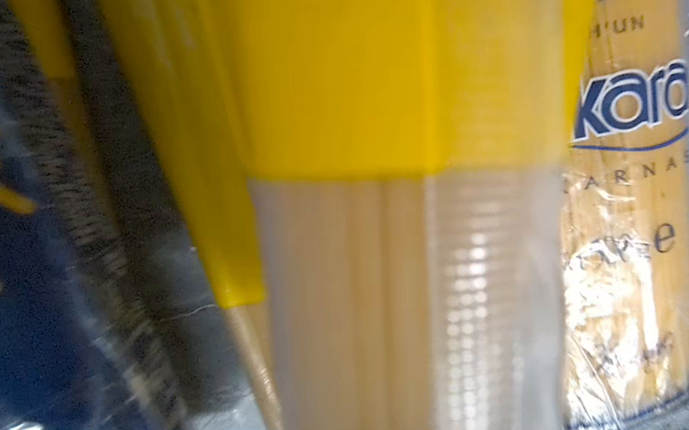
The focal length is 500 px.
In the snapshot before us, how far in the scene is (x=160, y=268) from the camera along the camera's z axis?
0.183 m

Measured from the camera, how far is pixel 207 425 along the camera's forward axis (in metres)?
0.194

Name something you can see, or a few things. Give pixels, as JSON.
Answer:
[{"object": "yellow-ended bag", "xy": [404, 271]}]

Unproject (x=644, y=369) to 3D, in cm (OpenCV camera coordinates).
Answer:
(10.4, 5.0, 15.7)

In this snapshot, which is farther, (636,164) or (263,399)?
(263,399)

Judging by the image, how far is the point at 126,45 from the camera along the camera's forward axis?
0.505 feet

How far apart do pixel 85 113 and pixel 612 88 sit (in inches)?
6.25

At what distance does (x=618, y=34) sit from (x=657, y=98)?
23 millimetres

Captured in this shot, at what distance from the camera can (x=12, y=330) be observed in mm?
119

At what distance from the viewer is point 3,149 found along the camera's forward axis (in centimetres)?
12.0

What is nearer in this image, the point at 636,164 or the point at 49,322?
the point at 49,322

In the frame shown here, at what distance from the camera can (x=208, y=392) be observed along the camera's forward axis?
19.2 cm

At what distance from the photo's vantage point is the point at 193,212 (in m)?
0.160

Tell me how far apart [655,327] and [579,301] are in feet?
0.099

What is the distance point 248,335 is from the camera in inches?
6.48

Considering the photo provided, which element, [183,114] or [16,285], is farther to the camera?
[183,114]

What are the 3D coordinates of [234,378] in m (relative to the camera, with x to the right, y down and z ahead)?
(-0.038, 0.055, 0.191)

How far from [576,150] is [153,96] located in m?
0.124
